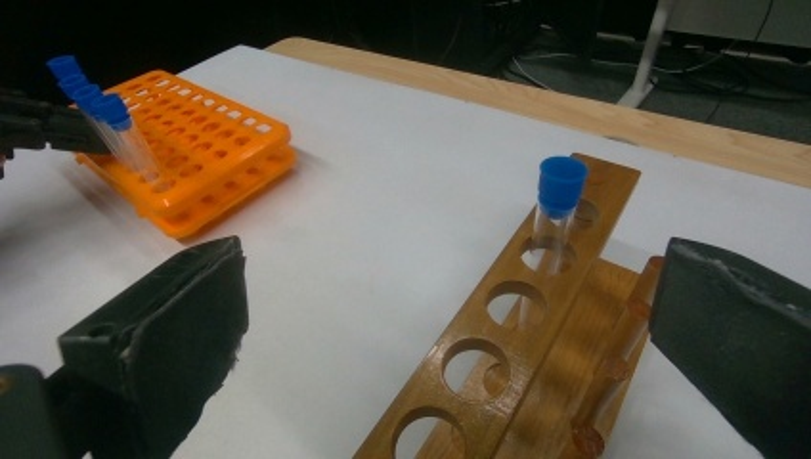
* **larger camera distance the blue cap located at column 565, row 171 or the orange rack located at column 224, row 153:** the orange rack
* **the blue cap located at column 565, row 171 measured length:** 2 centimetres
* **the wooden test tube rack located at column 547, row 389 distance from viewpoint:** 20 centimetres
